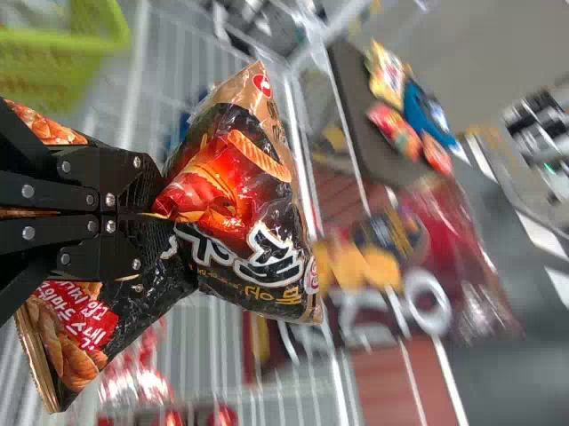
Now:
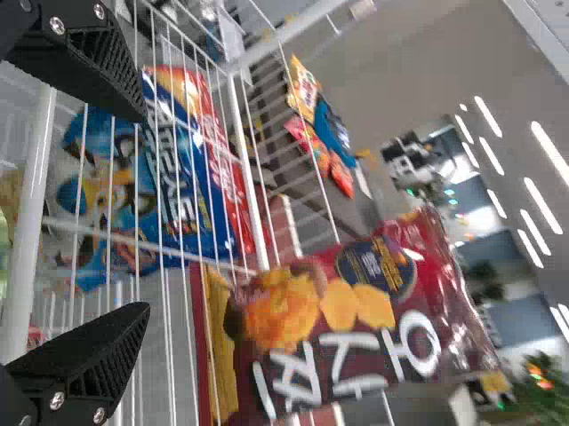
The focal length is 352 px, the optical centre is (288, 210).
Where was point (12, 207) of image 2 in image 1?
hidden
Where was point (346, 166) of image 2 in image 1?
[443, 147]
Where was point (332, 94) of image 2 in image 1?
[425, 73]
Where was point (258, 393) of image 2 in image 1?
[282, 339]
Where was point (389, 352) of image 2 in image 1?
[394, 309]
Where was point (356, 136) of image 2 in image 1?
[458, 113]
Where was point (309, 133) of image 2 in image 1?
[394, 118]
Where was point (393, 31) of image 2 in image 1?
out of view
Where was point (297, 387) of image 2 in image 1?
[312, 336]
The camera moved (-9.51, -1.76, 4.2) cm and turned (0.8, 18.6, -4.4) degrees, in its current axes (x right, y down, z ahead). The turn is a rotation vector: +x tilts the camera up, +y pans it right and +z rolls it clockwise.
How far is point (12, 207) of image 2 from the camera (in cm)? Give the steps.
Same point in image 1: hidden, so can't triangulate
Estimated depth ≈ 44.6 cm
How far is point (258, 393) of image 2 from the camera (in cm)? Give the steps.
Same point in image 1: (282, 339)
Lens distortion: small
Corrected for the turn = (282, 339) rotated by (-0.8, -18.6, 4.4) degrees = (151, 348)
Shift in x = 151 − 258 = -107 px
Pixels from centre = 151 − 288 = -137 px
Depth = (focal length × move right − pixels from centre × move ahead) / shift = (352 × (-9.51) − (-137) × 4.2) / (-107) = (-3347.52 − (-575.4)) / (-107) = -2772.12 / (-107) = 25.9 cm
